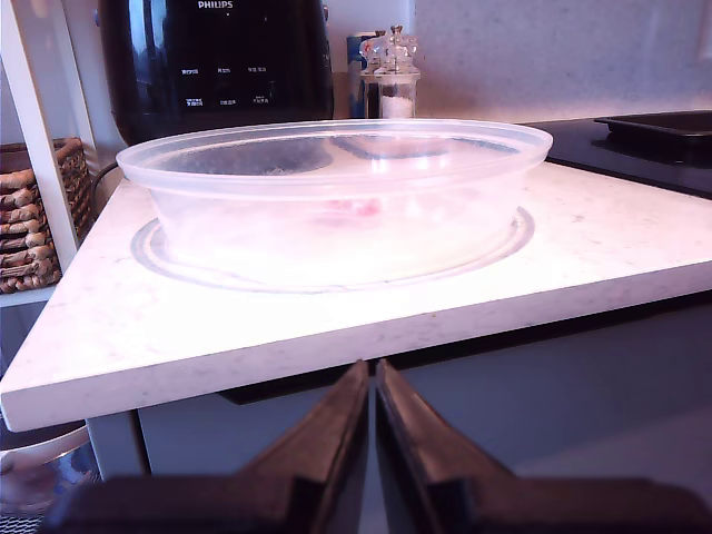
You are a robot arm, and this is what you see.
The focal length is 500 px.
| range delta the white worktop at 623,238 minus the plastic microwave lid at 335,190 | 0.10 metres |
| nearest to cam (the spot at 111,466|the spot at 464,364) | The spot at 111,466 |
| est. distance the white worktop at 623,238 to the plastic microwave lid at 335,190 | 0.21 metres |
| the spot at 326,183 z distance from camera | 0.23 metres |
| estimated depth of the spot at 185,369 | 0.20 metres |
| the spot at 502,514 depth | 0.05 metres |
| viewer distance to the spot at 18,264 | 0.51 metres |
